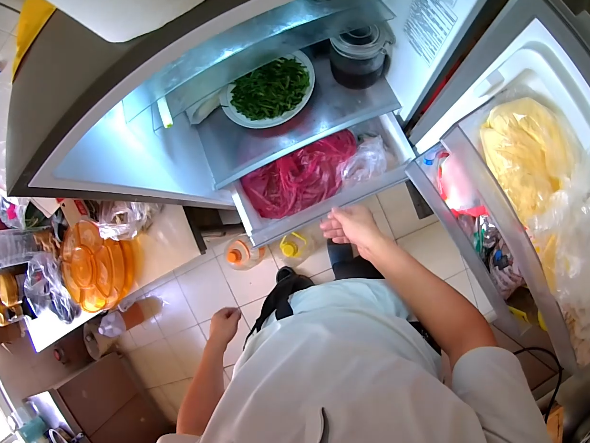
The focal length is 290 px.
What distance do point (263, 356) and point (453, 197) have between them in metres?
0.393

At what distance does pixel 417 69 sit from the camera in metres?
0.409

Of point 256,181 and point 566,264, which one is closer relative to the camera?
point 566,264

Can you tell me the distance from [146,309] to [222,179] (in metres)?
1.545

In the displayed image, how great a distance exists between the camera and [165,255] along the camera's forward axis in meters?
0.736

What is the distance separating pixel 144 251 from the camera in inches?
30.27

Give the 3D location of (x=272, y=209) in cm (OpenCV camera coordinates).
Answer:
(-5.5, -2.8, 70.5)

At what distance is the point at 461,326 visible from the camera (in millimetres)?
353

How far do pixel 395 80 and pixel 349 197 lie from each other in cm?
27.1

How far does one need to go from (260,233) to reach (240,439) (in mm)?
450

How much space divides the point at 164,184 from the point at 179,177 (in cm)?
5.4

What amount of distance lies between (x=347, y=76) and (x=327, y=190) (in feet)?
0.918

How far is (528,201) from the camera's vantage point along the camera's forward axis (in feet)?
0.728

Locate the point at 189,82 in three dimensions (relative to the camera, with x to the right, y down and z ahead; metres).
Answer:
(-0.184, -0.237, 0.434)

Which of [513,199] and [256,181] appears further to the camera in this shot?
[256,181]

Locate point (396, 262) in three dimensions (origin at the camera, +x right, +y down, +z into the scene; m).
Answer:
(0.168, 0.066, 0.462)

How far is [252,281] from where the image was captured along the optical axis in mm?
1556

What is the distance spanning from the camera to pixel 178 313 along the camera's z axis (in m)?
1.681

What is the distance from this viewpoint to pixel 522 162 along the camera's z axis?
0.221 metres

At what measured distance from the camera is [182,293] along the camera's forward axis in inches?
65.05
